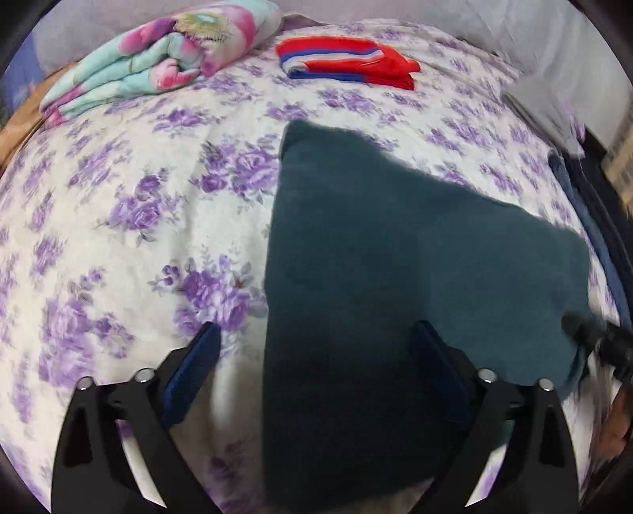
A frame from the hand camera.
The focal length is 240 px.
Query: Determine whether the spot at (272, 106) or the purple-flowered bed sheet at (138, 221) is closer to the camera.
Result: The closer one is the purple-flowered bed sheet at (138, 221).
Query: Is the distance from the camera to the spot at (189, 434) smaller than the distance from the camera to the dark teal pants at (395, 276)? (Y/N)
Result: Y.
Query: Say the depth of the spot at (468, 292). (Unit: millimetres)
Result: Its depth is about 113 mm.
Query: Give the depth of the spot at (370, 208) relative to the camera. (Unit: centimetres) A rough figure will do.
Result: 13 cm.
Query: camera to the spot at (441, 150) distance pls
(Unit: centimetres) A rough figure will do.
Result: I'd say 19 cm.
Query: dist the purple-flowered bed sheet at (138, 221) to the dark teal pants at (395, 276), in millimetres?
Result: approx 143 mm
